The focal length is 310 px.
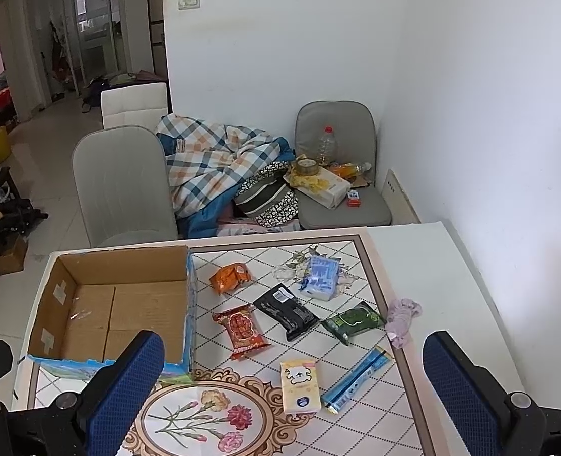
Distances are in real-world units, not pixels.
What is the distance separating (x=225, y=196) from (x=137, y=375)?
3.812 feet

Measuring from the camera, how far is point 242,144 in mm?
1343

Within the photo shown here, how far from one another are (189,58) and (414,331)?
4.252ft

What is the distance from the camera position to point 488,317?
629 millimetres

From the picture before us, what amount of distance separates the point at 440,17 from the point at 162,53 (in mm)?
3680

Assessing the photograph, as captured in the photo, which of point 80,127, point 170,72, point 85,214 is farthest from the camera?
point 80,127

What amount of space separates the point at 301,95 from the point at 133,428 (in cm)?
135.9

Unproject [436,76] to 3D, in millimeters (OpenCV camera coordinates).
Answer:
(530, -533, 884)

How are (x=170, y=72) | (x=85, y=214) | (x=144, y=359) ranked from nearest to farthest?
1. (x=144, y=359)
2. (x=85, y=214)
3. (x=170, y=72)

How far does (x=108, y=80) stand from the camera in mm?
3391

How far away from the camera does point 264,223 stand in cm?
135.2

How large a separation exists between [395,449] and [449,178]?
2.643 ft

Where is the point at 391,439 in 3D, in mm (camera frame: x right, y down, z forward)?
(199, 384, 445)

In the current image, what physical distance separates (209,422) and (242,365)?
13.2cm

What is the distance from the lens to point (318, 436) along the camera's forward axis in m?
0.456

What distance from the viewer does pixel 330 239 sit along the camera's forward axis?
799mm

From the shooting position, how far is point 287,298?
65.4cm

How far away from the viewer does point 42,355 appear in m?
0.452

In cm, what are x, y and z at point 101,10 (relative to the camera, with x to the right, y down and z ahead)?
(-243.4, -295.2, 289.1)

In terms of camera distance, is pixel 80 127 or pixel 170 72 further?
pixel 80 127

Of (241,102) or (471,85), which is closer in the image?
(471,85)

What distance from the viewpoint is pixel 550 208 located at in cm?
47.6

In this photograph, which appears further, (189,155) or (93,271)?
(189,155)
